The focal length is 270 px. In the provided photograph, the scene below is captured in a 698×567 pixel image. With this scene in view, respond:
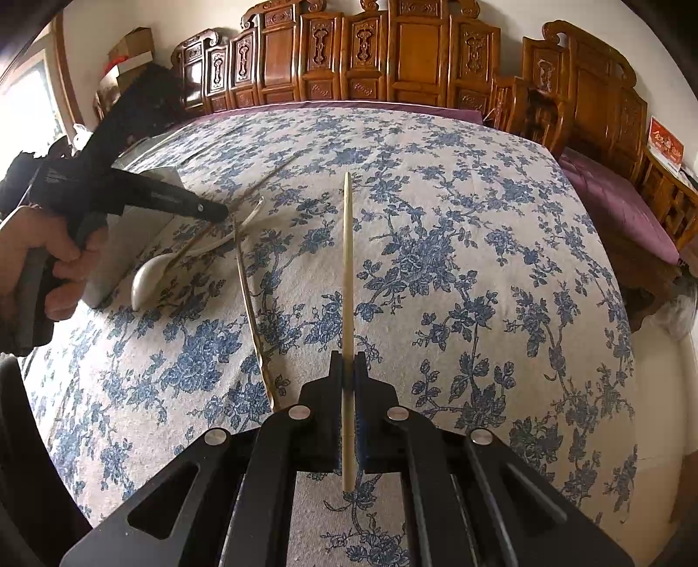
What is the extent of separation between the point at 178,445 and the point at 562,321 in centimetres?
29.9

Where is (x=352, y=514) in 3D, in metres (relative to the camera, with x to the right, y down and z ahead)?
(0.003, 0.117, 0.108)

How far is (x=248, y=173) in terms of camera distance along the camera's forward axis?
1.095 ft

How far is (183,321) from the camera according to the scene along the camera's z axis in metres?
0.190

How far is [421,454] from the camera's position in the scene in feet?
0.201

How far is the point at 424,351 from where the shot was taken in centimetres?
16.5

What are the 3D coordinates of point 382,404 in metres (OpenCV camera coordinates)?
(0.012, 0.038, 0.086)

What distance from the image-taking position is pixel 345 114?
0.484m

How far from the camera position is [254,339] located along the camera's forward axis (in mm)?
176

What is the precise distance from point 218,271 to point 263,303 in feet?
0.209

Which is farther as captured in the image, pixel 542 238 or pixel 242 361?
pixel 542 238

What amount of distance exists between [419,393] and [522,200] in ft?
0.894

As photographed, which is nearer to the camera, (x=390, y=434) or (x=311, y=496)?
(x=390, y=434)

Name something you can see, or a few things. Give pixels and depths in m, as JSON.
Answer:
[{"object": "white spoon", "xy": [151, 279], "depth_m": 0.186}, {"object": "brown chopstick", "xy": [271, 175], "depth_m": 0.322}, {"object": "pale chopstick", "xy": [348, 262], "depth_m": 0.159}]

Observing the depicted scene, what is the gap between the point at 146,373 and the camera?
0.162 metres

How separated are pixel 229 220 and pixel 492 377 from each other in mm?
285

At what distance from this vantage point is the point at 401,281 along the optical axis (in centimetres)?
20.1

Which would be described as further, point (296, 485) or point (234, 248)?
point (234, 248)
